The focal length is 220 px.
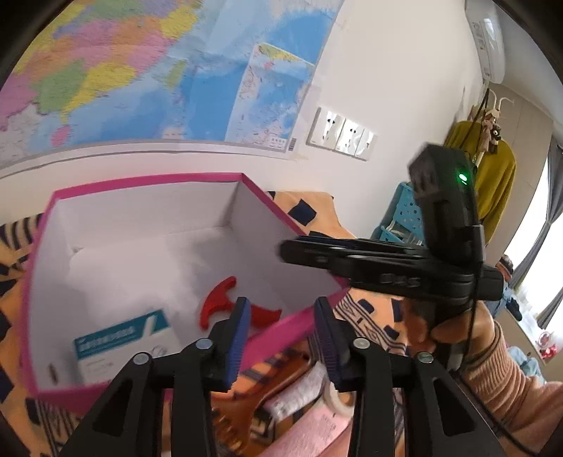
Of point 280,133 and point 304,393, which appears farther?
point 280,133

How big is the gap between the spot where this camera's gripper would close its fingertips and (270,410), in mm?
123

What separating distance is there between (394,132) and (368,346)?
69.8 centimetres

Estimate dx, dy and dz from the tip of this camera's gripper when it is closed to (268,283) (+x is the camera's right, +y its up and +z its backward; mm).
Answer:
(-20, -19, -185)

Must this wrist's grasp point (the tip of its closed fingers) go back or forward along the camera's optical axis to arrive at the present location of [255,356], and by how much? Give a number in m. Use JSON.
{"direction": "forward", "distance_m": 0.049}

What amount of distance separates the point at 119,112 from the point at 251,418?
398mm

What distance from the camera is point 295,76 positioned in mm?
296

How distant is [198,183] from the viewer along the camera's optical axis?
0.29m

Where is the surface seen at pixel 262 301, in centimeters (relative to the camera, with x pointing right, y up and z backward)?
(-2.7, -7.3, -28.7)

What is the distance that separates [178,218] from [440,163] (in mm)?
333

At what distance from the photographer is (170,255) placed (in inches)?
11.35

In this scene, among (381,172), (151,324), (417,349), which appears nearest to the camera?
(417,349)

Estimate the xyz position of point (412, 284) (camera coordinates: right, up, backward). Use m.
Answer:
(0.076, -0.022, -0.109)

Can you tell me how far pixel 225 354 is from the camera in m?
0.07

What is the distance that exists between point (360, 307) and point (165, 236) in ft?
1.12

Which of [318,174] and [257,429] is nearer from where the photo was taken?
[257,429]

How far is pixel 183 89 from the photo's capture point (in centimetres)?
22.3

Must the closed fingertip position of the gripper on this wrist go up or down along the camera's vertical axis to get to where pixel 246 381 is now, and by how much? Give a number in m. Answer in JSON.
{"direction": "down", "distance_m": 0.107}

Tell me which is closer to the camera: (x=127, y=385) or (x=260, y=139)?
(x=127, y=385)

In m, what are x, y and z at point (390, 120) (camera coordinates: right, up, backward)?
(0.321, 0.376, -0.503)

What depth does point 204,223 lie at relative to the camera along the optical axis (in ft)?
1.14

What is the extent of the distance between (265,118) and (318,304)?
34.3 centimetres

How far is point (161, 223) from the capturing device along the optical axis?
293 millimetres

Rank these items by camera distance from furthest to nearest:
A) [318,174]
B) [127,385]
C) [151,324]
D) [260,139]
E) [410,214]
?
1. [410,214]
2. [318,174]
3. [260,139]
4. [151,324]
5. [127,385]

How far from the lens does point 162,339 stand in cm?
17.9

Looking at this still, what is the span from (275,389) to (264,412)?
0.03 m

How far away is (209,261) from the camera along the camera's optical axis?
309mm
